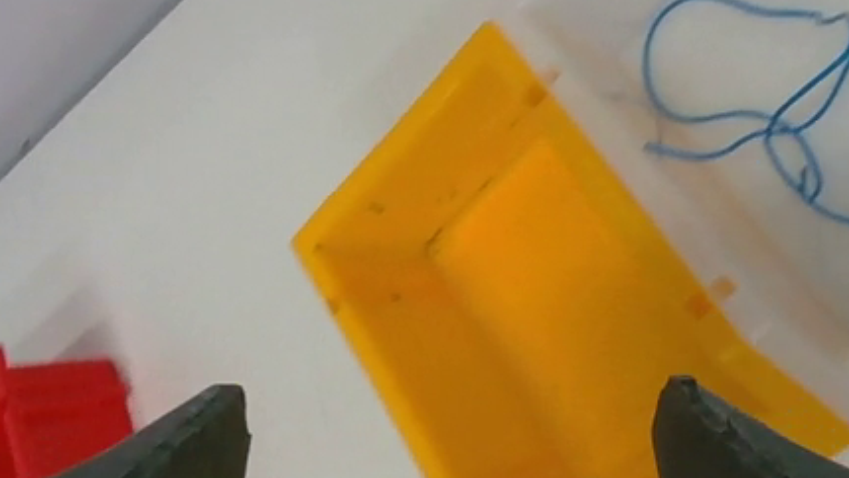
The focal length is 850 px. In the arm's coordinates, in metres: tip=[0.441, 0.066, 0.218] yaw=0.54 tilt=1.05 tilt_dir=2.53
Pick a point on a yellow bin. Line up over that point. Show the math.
Yellow bin: pixel (522, 307)
Where the gripper would land: (758, 345)
Offset right in the image ≈ -0.098 m
Offset up in the image ≈ 0.016 m
Image right, in the arm's axes = (cos(yaw), sin(yaw)) = (cos(0.54), sin(0.54)) = (0.858, 0.514)
Image up, in the arm's axes = (-sin(yaw), cos(yaw)) = (-0.514, 0.858)
Move = offset right * image right + offset up * image up = -0.098 * (0.858, 0.514) + 0.016 * (-0.514, 0.858) = (-0.092, -0.037) m
New position = tip + move = (0.441, 0.066) + (-0.092, -0.037) = (0.349, 0.029) m
Distance to move = sqrt((-0.092)^2 + (-0.037)^2) = 0.099 m
Lined up before the move (within 0.02 m)? 0.099 >= 0.02, so no
